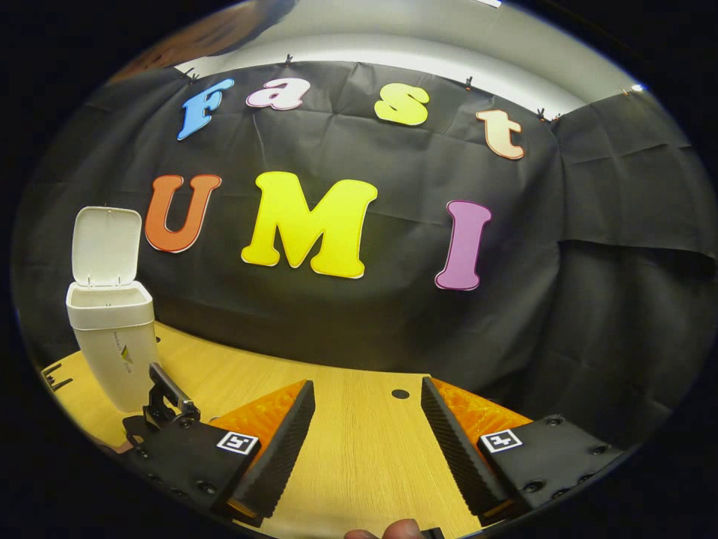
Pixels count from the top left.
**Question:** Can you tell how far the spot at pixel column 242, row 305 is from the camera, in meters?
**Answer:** 0.685

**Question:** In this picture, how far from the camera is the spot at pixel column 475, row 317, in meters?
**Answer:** 0.755

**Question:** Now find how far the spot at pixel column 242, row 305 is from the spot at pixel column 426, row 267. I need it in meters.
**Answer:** 0.589

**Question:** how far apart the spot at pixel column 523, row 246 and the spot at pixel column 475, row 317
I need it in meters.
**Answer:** 0.353

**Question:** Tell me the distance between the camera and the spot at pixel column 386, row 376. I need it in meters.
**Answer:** 0.732

